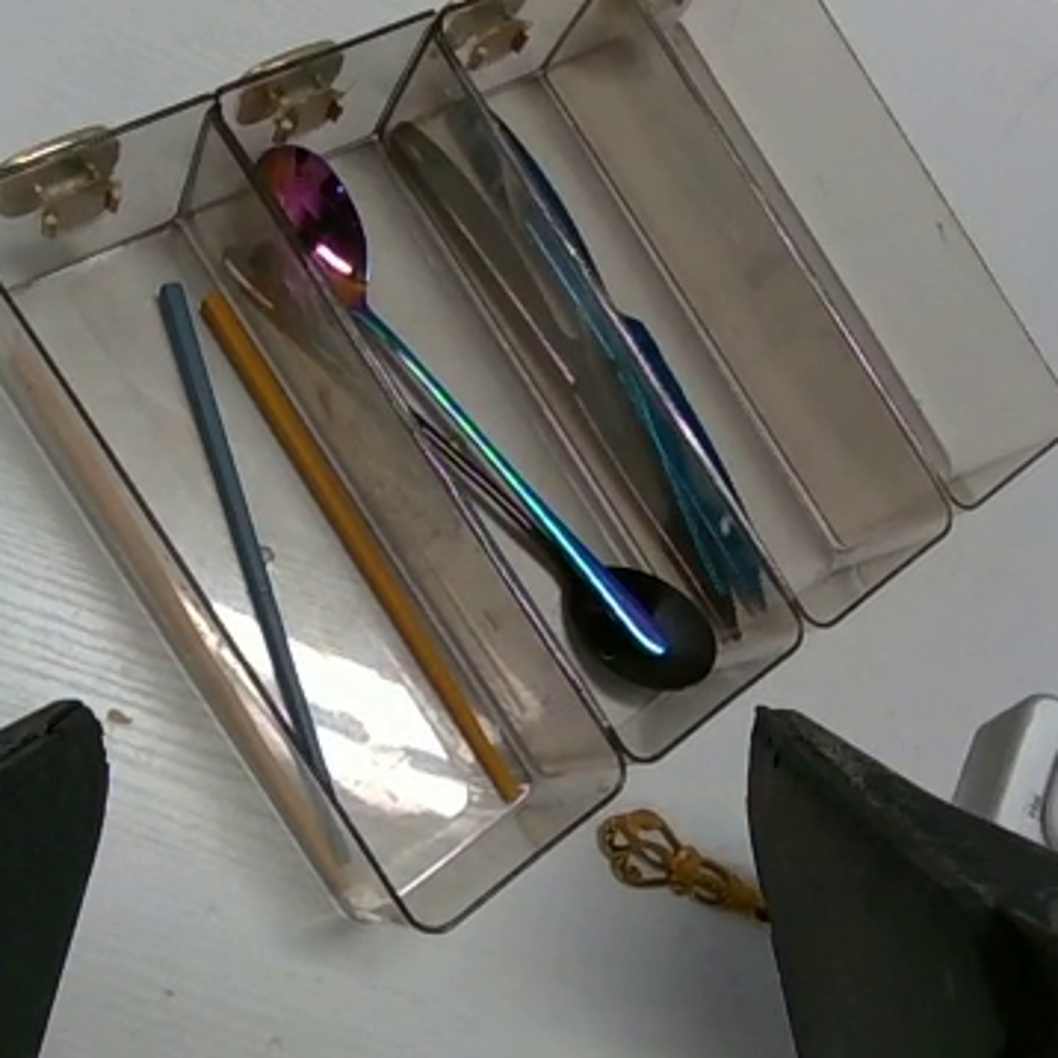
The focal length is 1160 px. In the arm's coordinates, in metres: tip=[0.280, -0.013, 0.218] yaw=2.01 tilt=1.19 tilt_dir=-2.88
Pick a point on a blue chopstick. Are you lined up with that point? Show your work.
Blue chopstick: at (172, 297)
Where the gripper would land if lowered vertically: (159, 837)
Gap right in the picture ≈ -0.010 m
Gap up in the picture ≈ 0.166 m
Picture right, in the arm's axes = (cos(yaw), sin(yaw)) = (cos(2.01), sin(2.01)) = (-0.425, 0.905)
Picture up, in the arm's axes = (-sin(yaw), cos(yaw)) = (-0.905, -0.425)
Move = gap right × picture right + gap up × picture up = -0.010 × (-0.425, 0.905) + 0.166 × (-0.905, -0.425) = (-0.146, -0.080) m
New position = tip + move = (0.280, -0.013) + (-0.146, -0.080) = (0.134, -0.093) m
Distance to move = √((-0.146)² + (-0.080)²) = 0.166 m
Lined up (within 0.02 m)? 0.166 ≥ 0.02, so no
